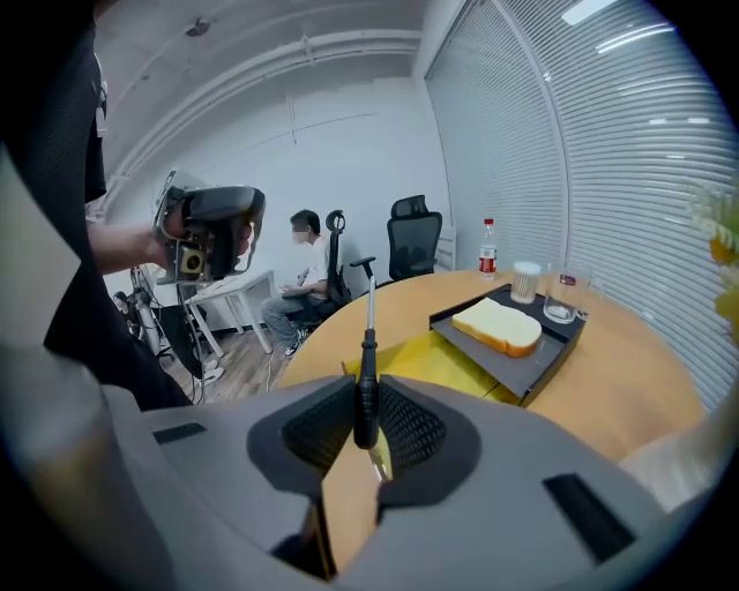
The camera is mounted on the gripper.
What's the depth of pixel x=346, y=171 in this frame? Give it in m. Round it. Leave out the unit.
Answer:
1.51
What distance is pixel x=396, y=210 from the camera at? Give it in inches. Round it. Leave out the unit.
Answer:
56
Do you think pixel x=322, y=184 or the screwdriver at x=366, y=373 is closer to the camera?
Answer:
screwdriver at x=366, y=373
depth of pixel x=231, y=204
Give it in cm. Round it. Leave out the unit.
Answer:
13
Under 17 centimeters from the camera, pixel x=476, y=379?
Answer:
nope
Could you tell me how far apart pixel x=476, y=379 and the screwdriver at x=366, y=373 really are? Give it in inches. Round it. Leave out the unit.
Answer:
10
